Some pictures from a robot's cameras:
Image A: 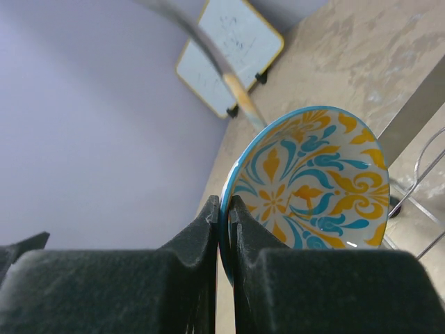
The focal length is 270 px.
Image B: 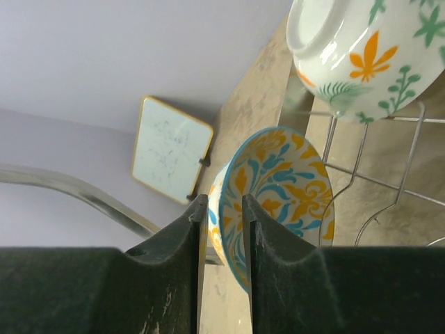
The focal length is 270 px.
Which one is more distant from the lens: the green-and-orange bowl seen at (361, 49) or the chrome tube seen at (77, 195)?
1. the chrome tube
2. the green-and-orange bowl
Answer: 1
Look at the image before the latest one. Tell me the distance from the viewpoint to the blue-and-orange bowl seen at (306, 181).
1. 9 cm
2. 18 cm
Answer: 2
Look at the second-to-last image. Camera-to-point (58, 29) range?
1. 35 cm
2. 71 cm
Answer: 2
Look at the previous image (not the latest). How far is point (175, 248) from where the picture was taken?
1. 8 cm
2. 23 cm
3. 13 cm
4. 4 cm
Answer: 1
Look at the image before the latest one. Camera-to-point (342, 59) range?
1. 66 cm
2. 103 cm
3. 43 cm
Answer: 3
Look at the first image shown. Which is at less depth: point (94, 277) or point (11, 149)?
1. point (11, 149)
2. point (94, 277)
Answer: 2
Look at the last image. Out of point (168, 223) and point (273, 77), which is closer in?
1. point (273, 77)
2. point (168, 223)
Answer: 1
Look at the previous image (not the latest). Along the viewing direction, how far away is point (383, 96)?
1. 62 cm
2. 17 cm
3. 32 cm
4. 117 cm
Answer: 3
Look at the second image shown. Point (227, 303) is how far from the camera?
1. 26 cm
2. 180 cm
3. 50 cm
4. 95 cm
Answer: 3
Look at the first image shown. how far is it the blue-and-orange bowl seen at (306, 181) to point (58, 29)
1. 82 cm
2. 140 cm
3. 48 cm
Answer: 1
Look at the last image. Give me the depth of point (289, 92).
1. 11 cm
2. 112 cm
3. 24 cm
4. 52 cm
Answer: 3
